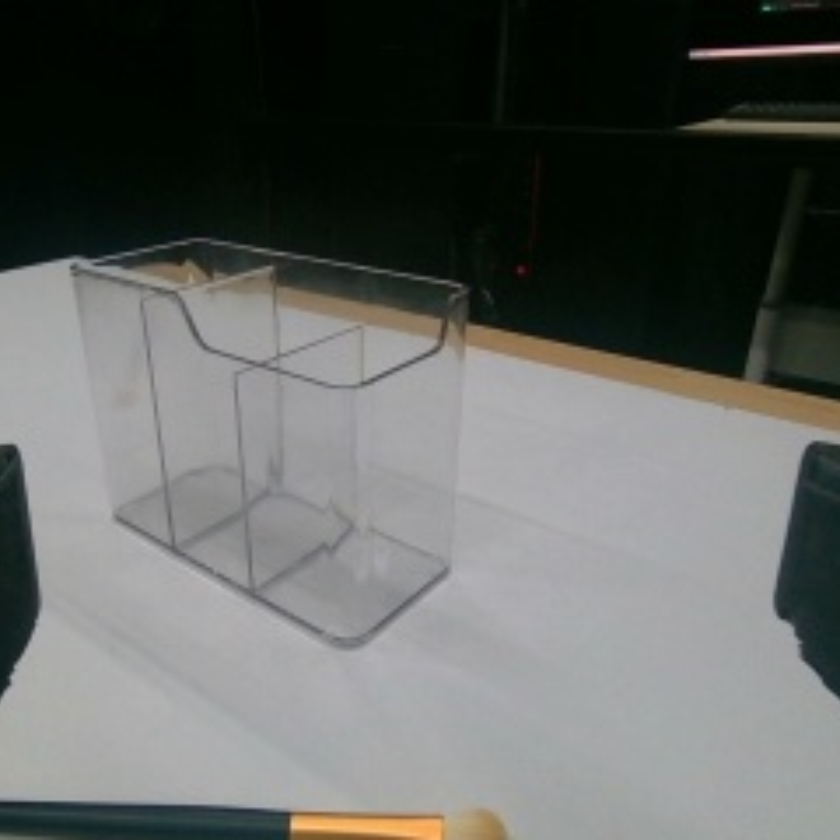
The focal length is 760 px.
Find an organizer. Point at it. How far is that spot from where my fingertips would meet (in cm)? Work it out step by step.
Where the fingertips would meet: at (395, 464), depth ≈ 11.2 cm
Organizer: at (278, 435), depth ≈ 21.7 cm
Ahead = object depth - fingertip depth = 21.7 - 11.2 = 10.5 cm
Right of the fingertips ≈ -2.5 cm
Down from the fingertips ≈ -0.2 cm
Straight-line distance = √(ahead² + right² + down²) = √(10.5² + (-2.5)² + (-0.2)²) = 10.8 cm
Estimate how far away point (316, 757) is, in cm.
19.5
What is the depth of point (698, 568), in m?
0.267
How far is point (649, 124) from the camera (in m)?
1.547
